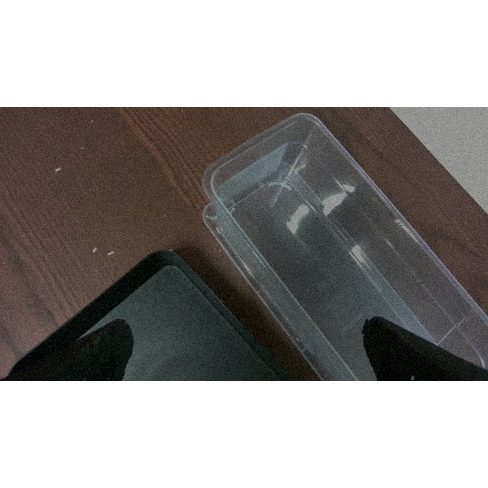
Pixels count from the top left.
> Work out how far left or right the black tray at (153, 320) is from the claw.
0.101m to the left.
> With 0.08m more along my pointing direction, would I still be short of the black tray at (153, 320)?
Yes.
